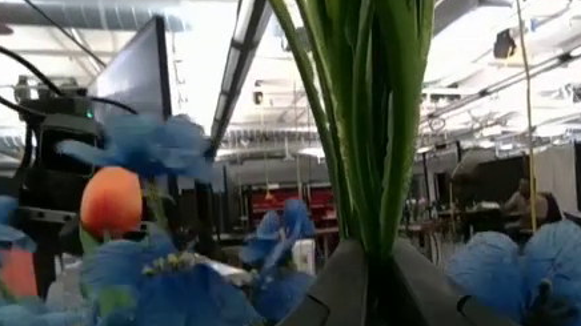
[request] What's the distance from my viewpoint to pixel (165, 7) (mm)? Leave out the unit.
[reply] 3694
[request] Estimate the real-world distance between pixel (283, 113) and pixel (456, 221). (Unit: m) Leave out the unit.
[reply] 2.292
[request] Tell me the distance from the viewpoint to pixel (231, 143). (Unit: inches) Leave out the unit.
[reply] 193.2
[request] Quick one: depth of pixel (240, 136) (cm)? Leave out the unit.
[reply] 492.2
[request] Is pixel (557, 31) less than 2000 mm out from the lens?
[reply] No
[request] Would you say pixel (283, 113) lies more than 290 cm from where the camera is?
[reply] Yes
